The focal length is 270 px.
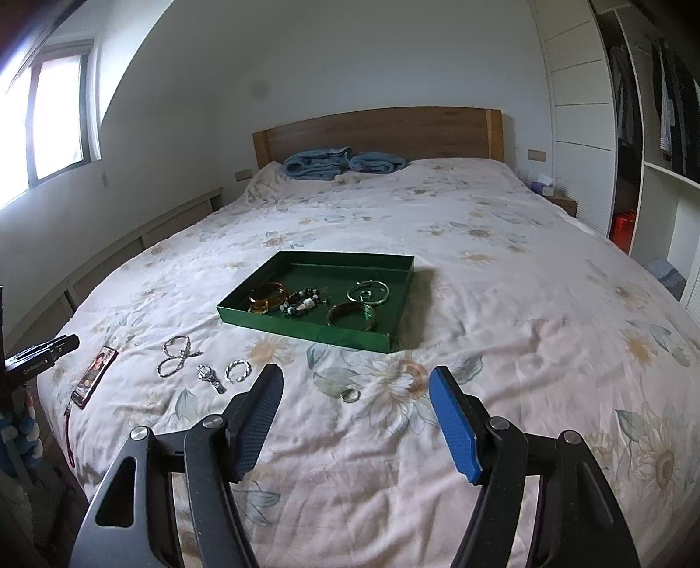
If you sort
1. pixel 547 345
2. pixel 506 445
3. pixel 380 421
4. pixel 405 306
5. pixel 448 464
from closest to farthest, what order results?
pixel 506 445 < pixel 448 464 < pixel 380 421 < pixel 547 345 < pixel 405 306

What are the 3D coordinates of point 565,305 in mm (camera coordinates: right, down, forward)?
(346, 12, 350)

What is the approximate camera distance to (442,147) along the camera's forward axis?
5.207 ft

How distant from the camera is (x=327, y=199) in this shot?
119.0 centimetres

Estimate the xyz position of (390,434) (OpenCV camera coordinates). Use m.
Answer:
(0.034, 0.135, 0.242)

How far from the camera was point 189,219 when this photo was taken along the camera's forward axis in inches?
67.98

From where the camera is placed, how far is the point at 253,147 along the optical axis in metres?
1.828

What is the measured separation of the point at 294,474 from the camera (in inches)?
8.27

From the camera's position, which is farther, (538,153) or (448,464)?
(538,153)

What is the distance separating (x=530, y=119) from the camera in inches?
54.28

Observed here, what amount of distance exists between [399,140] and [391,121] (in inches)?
6.17

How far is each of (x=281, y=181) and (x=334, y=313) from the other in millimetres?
1428

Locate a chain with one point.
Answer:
(176, 355)

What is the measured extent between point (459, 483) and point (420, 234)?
581 millimetres

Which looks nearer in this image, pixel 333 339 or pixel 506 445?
pixel 506 445

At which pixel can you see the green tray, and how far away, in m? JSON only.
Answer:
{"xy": [350, 336], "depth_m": 0.345}

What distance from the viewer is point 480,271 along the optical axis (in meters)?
0.472

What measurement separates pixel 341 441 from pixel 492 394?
0.168m

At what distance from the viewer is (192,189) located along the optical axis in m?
1.711
